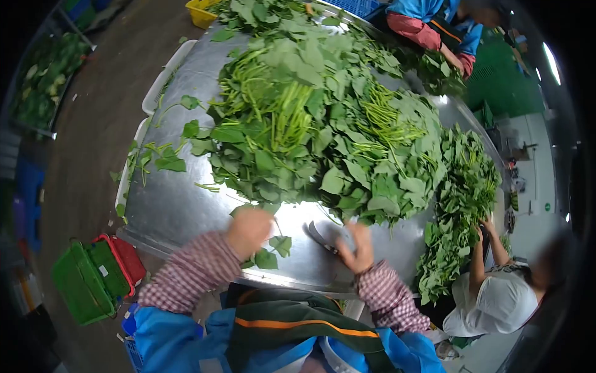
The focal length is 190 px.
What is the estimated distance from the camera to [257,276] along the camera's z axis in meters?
0.48

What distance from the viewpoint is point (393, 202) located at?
1.395 feet

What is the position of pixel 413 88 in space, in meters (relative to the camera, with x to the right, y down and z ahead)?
(0.506, -0.426, 0.654)

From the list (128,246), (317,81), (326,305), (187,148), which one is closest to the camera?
(317,81)

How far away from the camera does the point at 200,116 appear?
1.499ft

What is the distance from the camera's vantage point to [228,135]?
0.38 meters

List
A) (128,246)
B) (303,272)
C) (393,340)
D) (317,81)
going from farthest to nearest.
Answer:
(128,246) > (303,272) > (317,81) > (393,340)

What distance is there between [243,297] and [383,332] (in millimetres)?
359

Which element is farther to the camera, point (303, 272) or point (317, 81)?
point (303, 272)

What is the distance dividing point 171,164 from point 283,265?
40.4 cm

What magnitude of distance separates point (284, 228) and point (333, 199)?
0.520 feet

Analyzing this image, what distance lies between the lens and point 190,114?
0.45m

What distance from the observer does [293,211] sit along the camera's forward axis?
0.51m

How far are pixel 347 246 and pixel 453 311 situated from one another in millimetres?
841

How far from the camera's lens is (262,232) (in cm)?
36.0

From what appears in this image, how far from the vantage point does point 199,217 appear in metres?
0.45

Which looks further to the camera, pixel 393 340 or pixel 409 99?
pixel 409 99

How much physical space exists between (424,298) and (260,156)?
79.3 cm

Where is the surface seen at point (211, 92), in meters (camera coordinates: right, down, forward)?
(-0.241, -0.269, 0.464)

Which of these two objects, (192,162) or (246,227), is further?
(192,162)

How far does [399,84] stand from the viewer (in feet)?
2.07

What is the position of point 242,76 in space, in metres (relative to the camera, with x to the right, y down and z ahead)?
(-0.111, -0.227, 0.338)

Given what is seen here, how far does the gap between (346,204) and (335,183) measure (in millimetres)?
69
